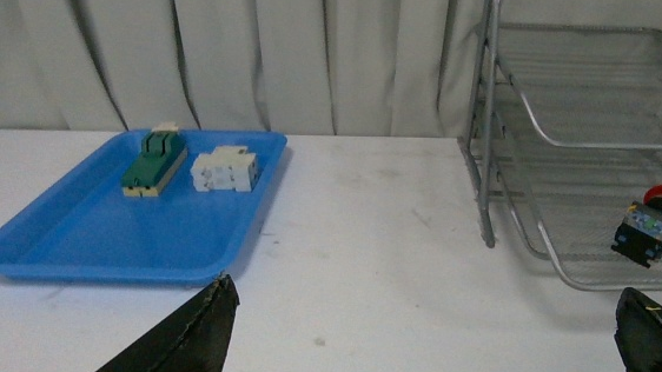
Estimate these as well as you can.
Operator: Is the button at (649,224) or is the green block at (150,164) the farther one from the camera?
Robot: The green block.
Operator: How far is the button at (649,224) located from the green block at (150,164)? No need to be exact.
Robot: 59cm.
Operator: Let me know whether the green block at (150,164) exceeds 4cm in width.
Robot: Yep.
